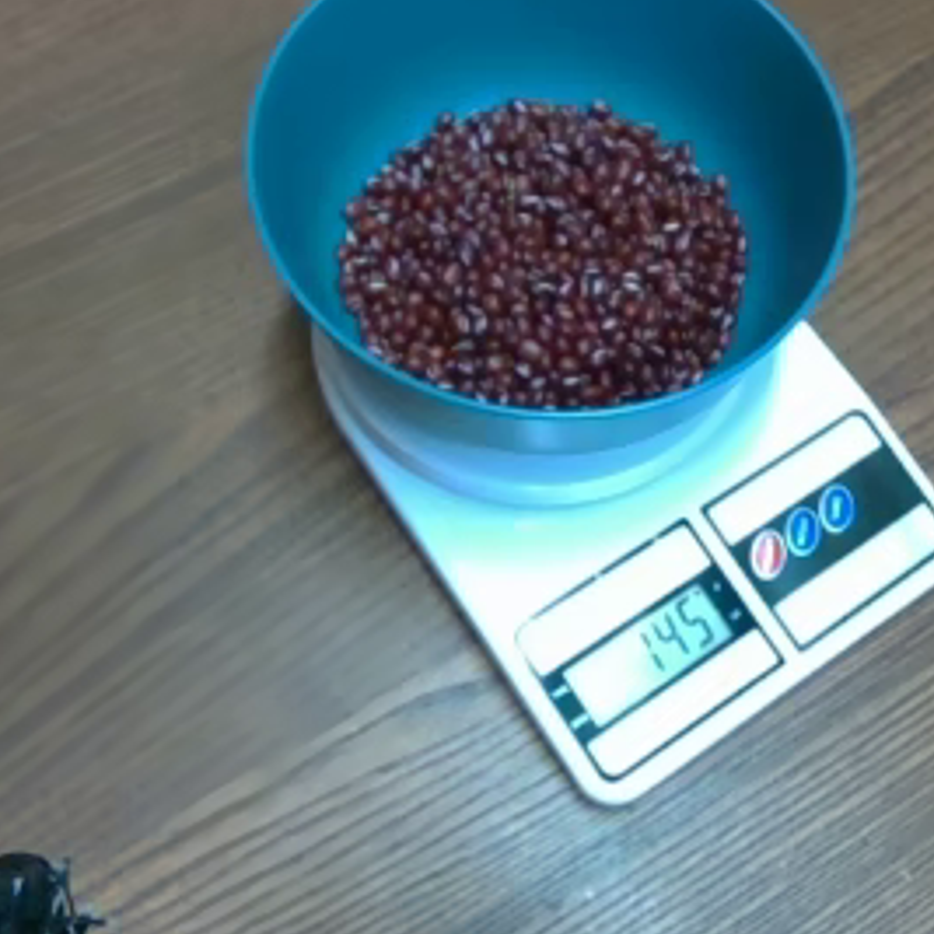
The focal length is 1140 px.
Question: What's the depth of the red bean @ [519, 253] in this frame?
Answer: 0.351 metres

